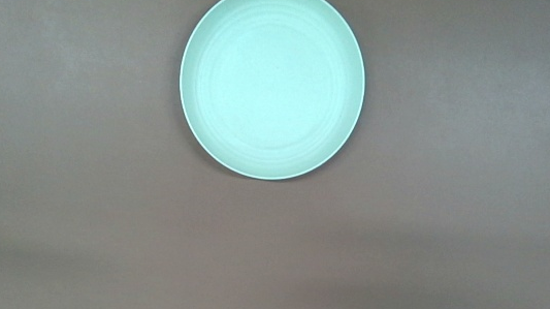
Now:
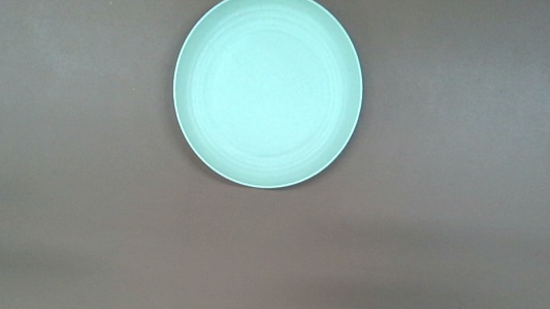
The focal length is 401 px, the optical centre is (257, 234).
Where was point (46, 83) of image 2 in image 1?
[55, 74]
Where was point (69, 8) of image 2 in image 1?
[78, 1]
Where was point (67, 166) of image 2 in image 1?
[74, 157]
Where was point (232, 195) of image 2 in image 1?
[236, 187]
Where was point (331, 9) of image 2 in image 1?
[335, 5]
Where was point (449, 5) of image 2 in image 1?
[449, 2]
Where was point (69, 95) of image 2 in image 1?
[77, 87]
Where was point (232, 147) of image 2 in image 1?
[237, 139]
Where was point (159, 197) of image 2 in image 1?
[164, 188]
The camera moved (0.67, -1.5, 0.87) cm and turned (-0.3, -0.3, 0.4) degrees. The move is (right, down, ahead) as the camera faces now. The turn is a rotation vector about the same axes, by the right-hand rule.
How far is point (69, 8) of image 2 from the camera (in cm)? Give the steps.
Same point in image 1: (78, 1)
Lens distortion: small
Corrected for the turn = (78, 1) rotated by (0.3, 0.3, -0.4) degrees = (78, 0)
Disparity in x = 78 − 69 = 9 px, too small to triangulate
Depth by eye ≈ 46.7 cm
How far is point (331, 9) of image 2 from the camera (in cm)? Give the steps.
Same point in image 1: (335, 5)
Lens distortion: small
Corrected for the turn = (335, 5) rotated by (0.3, 0.3, -0.4) degrees = (336, 1)
Disparity in y = 1 − 9 = -8 px, too small to triangulate
Depth by eye ≈ 47.2 cm
